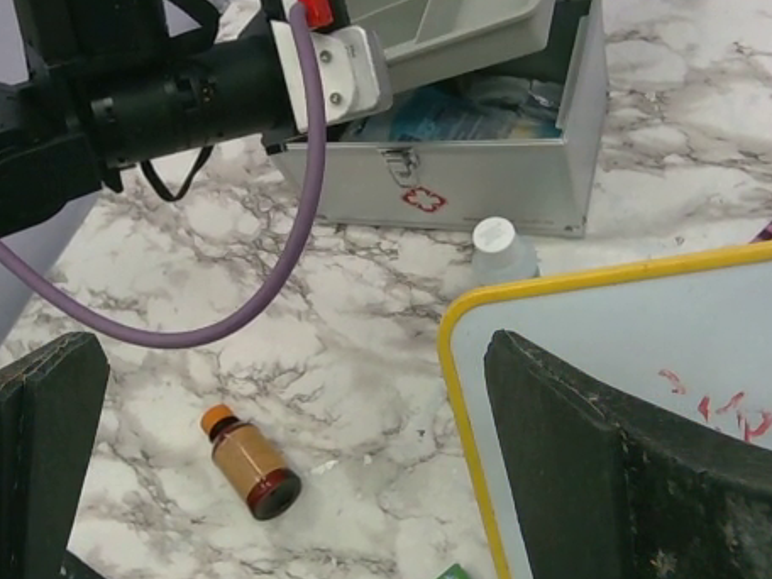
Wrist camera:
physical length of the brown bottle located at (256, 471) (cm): 10.3
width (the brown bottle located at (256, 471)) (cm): 4.0
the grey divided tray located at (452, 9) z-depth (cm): 49.9
